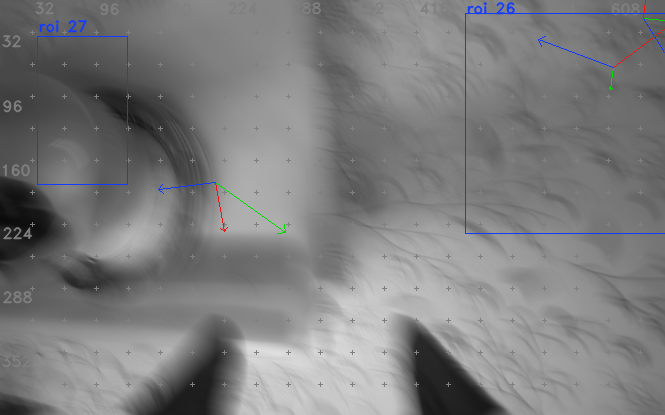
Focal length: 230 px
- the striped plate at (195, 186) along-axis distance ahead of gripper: 164 millimetres
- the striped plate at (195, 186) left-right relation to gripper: left
